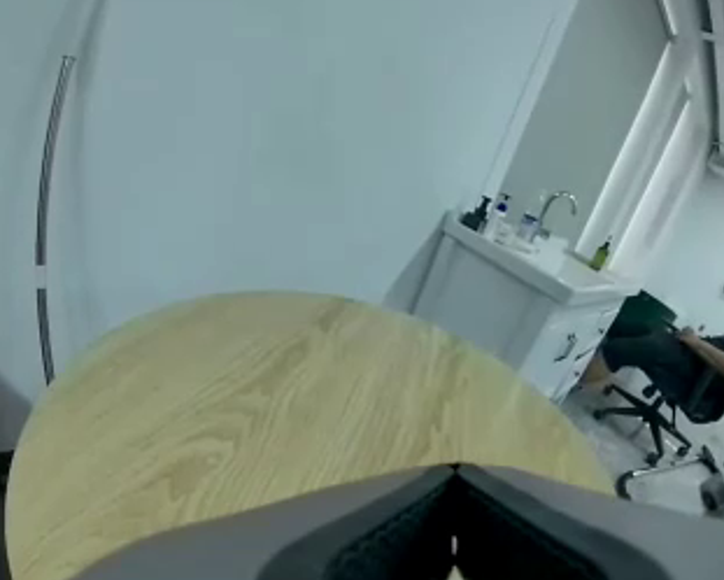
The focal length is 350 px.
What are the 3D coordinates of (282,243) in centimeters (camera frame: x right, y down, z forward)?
(-19.8, -11.5, 89.4)

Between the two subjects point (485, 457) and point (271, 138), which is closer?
point (485, 457)

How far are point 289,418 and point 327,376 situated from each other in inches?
3.18

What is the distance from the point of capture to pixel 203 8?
0.55 meters

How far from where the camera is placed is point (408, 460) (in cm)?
31.5

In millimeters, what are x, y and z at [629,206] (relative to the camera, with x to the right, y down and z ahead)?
(2004, -674, 2133)

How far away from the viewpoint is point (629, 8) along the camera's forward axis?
1199mm

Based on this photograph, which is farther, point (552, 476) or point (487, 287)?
point (487, 287)

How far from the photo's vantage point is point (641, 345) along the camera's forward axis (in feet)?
4.66

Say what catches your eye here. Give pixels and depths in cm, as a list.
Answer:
- table (247, 399): 34.9 cm

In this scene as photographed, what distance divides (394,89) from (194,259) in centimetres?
62.0

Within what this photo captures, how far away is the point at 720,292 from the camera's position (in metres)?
3.15

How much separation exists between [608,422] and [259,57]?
2271 millimetres

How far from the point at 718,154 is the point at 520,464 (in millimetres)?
5520

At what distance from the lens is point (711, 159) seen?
3.02 m

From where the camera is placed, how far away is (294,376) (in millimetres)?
397

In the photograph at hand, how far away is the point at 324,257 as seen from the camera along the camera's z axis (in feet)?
3.21
